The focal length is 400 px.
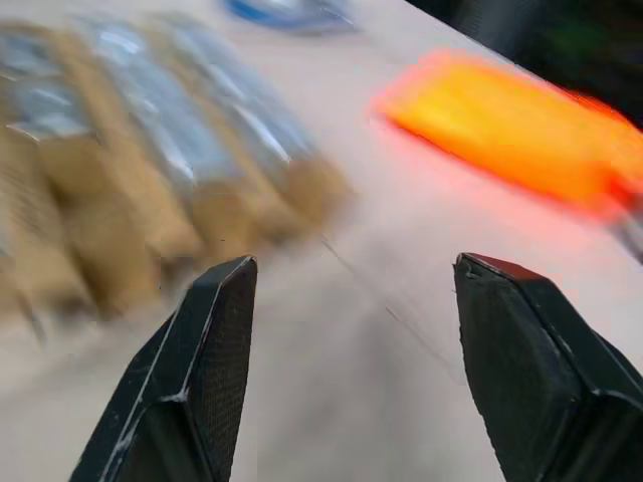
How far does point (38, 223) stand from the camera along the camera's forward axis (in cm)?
14.9

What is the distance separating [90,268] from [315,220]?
9.9 centimetres

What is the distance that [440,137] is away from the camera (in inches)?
11.48

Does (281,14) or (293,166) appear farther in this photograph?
(281,14)

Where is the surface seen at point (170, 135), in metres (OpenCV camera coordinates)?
(-0.069, -0.049, 0.188)

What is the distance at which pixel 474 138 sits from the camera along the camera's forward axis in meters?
0.28

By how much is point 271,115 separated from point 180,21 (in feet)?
0.36

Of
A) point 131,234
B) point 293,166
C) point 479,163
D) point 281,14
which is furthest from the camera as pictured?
point 281,14

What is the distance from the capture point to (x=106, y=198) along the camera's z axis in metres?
0.17

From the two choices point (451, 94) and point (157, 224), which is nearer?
point (157, 224)

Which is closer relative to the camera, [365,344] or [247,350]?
[247,350]

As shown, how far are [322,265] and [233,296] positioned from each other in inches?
5.14

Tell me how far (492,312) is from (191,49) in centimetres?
24.1

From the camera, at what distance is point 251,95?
22.5 cm

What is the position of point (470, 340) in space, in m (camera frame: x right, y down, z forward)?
(0.035, 0.023, 0.089)

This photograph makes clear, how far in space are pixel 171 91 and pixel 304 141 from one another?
0.07 m

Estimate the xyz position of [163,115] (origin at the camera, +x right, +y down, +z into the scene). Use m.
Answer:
(-0.074, -0.060, 0.193)

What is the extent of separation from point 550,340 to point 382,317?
5.25 inches

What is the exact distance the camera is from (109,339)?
16.0 centimetres

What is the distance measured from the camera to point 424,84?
0.32 metres

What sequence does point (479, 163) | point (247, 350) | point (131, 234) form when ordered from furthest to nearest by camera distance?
point (479, 163) > point (131, 234) > point (247, 350)

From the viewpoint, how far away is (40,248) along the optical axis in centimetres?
14.1

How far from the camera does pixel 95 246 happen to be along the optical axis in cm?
14.9
